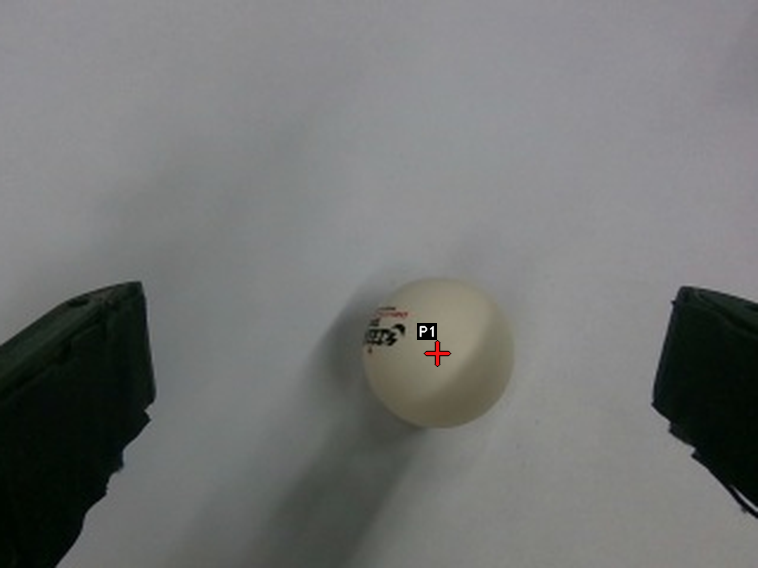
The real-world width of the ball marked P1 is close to 38 mm.
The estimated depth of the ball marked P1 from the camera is 122 mm.
